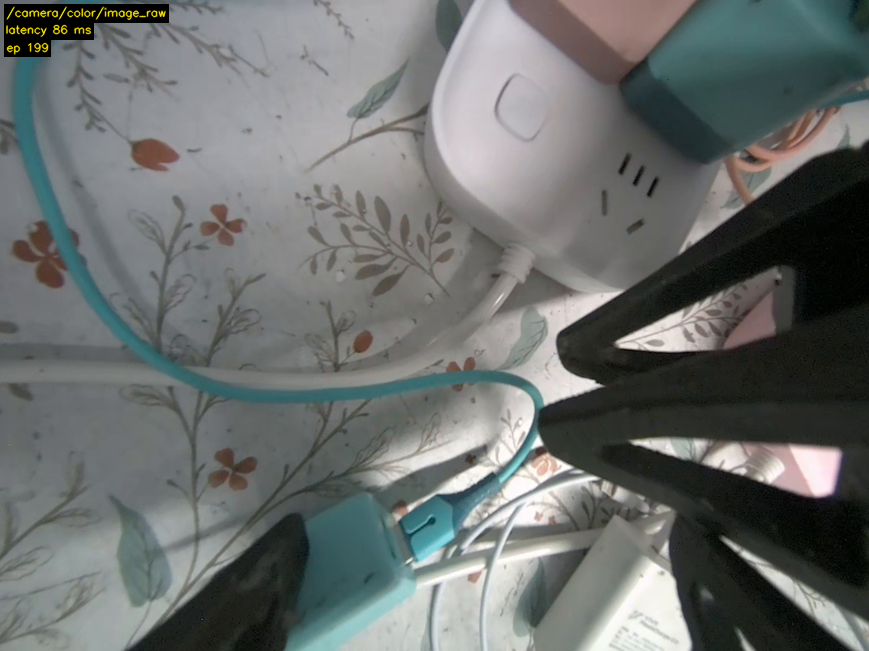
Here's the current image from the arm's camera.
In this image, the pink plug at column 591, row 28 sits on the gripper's right.
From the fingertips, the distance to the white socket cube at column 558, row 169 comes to 10 cm.
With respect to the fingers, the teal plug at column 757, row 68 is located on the right.
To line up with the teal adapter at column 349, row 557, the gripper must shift left.
